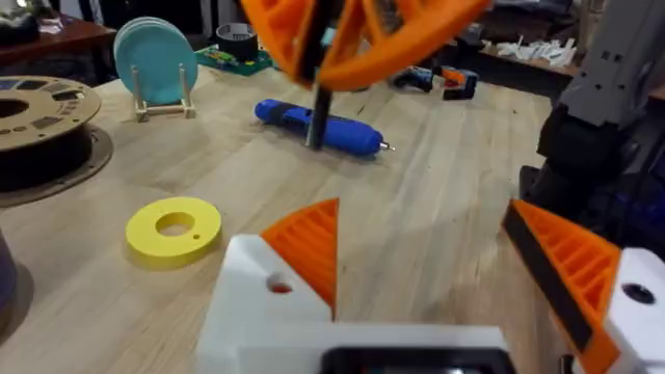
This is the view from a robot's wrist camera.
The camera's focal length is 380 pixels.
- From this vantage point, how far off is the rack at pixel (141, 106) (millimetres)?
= 577
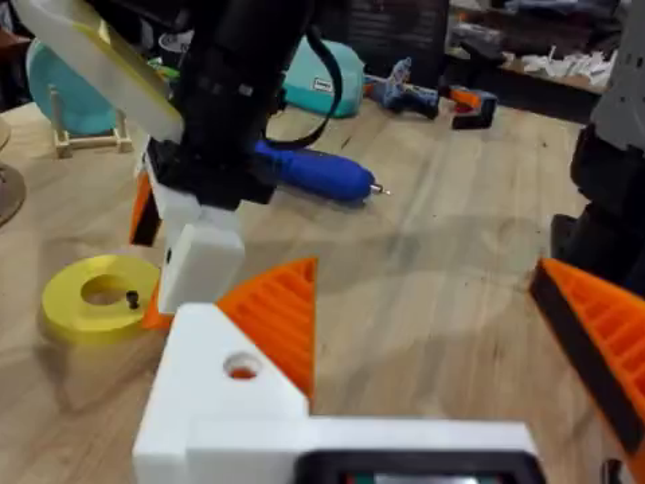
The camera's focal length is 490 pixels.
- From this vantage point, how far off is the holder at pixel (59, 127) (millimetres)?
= 563
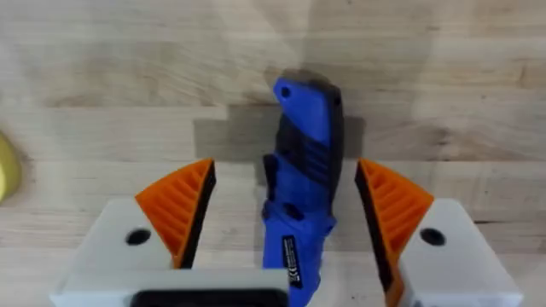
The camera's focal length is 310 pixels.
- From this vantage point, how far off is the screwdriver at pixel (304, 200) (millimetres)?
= 219
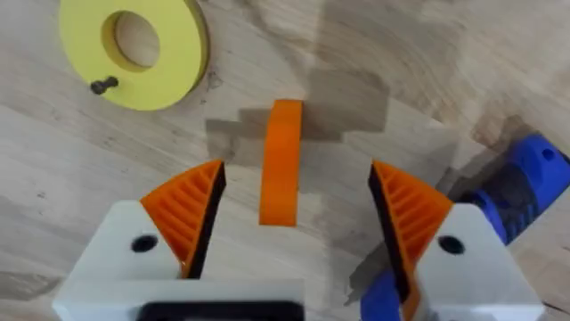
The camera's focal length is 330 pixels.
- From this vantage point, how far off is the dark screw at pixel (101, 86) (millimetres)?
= 204
